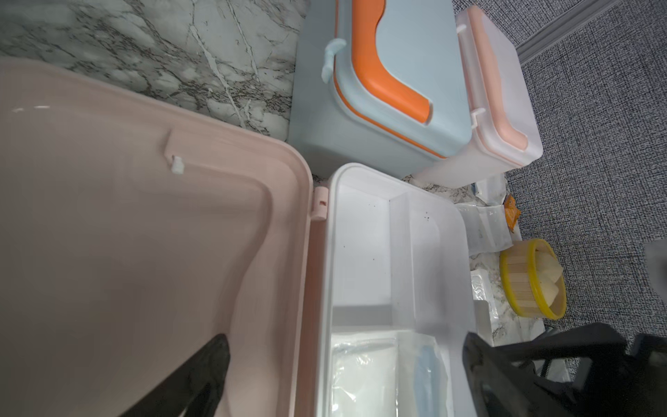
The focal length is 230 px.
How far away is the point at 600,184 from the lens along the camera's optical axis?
565mm

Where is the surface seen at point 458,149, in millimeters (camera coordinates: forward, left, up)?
(234, -119, 60)

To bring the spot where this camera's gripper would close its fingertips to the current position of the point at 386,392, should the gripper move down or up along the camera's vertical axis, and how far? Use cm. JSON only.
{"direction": "down", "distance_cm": 6.6}

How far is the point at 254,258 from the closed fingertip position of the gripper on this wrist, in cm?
7.4

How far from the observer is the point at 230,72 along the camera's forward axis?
267 mm

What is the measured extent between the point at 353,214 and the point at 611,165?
74.0 cm

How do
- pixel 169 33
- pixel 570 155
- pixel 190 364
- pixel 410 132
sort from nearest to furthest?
1. pixel 190 364
2. pixel 410 132
3. pixel 169 33
4. pixel 570 155

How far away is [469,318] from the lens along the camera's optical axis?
20.9cm

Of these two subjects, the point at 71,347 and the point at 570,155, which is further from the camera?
the point at 570,155

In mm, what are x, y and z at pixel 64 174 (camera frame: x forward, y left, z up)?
(111, 132, 17)

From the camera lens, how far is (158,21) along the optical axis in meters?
0.237

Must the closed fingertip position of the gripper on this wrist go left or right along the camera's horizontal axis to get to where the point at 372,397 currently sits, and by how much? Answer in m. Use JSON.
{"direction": "right", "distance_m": 0.021}

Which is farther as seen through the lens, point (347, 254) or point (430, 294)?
point (430, 294)

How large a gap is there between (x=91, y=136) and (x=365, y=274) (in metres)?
0.179

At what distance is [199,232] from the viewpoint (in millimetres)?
137

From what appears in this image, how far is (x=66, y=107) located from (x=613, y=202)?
89.2 cm

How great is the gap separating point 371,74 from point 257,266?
14.7 cm

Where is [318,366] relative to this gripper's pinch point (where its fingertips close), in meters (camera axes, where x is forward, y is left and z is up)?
(0.029, 0.012, -0.027)

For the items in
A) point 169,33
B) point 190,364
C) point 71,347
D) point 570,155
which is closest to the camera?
point 190,364

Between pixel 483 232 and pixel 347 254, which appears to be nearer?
pixel 347 254

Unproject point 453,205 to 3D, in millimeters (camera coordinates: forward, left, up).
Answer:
(229, -111, 7)

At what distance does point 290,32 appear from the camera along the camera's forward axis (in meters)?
0.331

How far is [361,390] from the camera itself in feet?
0.493

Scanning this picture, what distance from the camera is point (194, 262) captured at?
0.435 ft

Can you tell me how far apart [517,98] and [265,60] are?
0.358m

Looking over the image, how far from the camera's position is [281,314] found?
13.7 centimetres

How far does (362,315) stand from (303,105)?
0.201 metres
